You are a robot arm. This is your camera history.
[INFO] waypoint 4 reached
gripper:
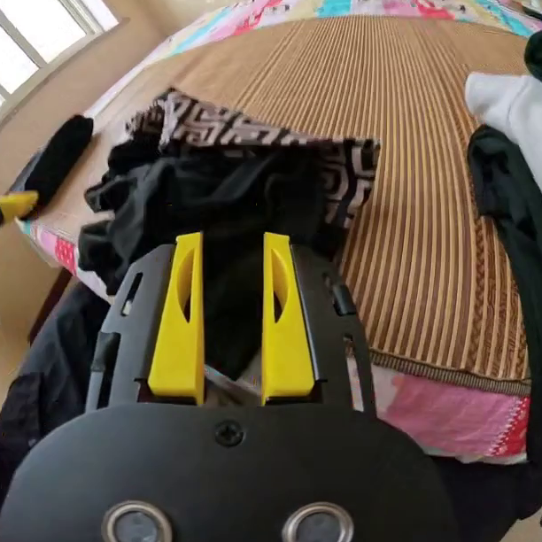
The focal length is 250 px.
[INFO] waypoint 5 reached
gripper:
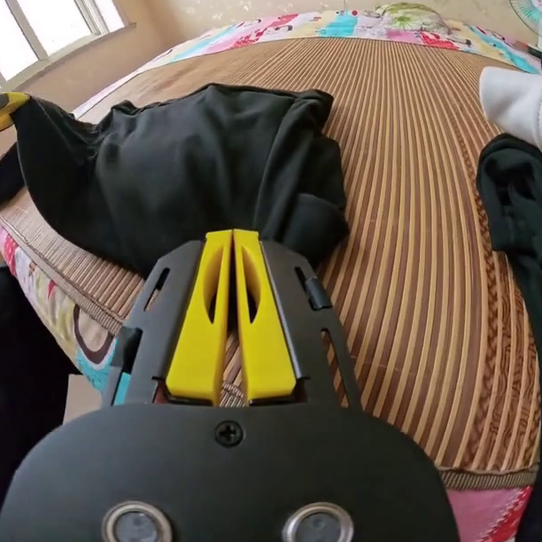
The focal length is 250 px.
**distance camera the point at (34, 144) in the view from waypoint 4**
82.5 centimeters

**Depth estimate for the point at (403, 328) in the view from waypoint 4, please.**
17.6 centimeters

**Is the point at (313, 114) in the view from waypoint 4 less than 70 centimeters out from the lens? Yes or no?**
yes

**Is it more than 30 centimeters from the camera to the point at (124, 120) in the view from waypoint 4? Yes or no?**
yes

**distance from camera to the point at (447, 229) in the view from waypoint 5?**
16.0 centimeters

